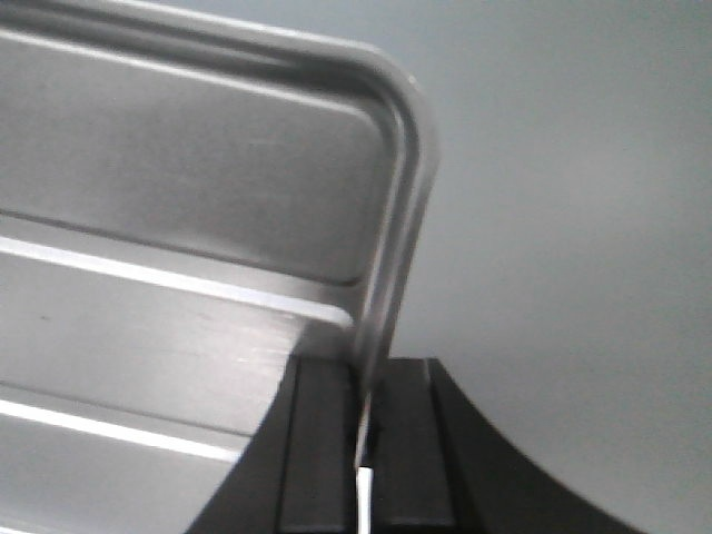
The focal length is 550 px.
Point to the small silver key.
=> I'd need a view that shows the small silver key, and this one doesn't.
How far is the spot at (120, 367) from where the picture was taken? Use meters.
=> Somewhere near 0.135 meters.
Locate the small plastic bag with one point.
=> I don't see the small plastic bag anywhere in the frame.
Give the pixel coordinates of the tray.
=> (166, 145)
